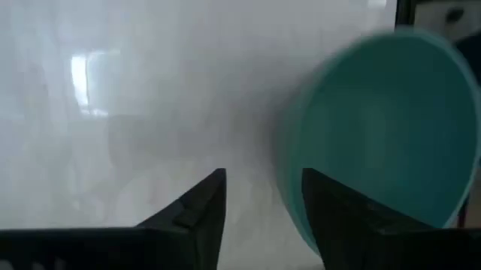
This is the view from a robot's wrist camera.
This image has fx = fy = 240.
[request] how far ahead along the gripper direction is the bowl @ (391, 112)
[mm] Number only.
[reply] 133
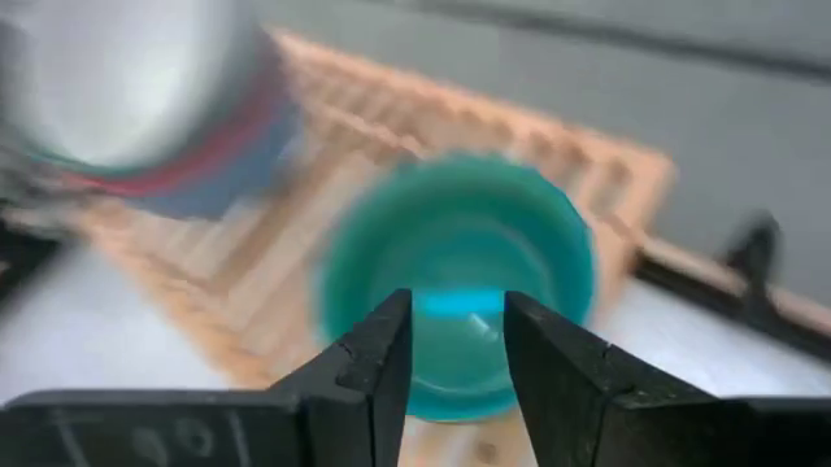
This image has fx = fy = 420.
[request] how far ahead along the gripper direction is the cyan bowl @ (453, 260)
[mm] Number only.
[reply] 95
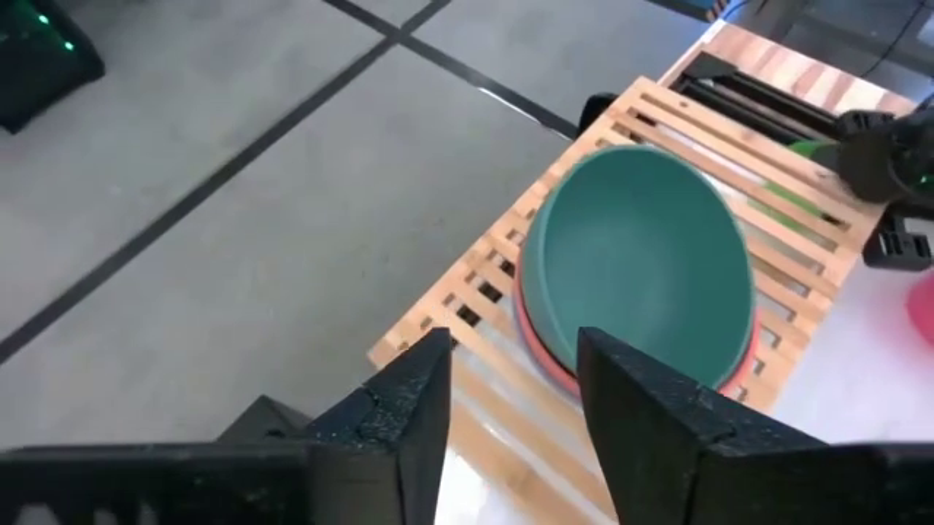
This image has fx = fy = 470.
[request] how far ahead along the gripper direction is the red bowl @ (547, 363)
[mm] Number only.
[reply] 132
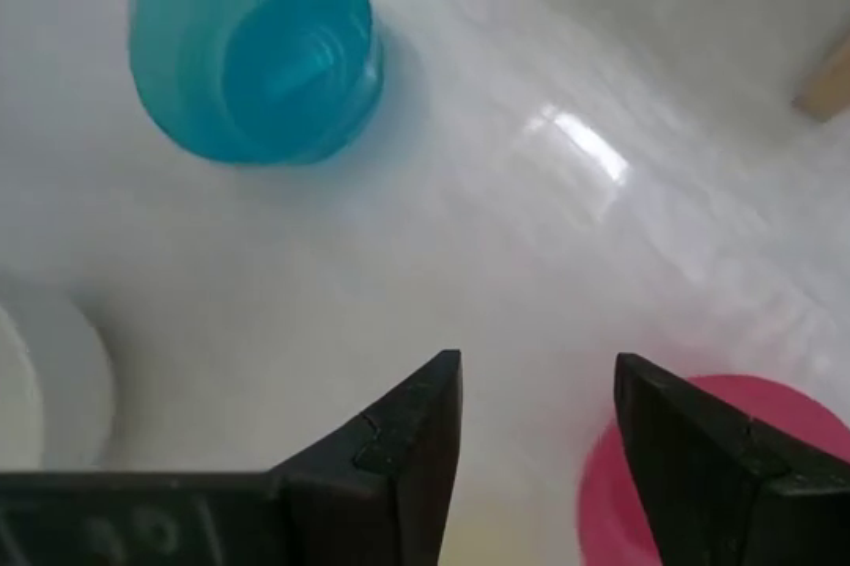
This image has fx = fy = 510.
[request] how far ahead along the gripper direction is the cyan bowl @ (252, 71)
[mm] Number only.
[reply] 191
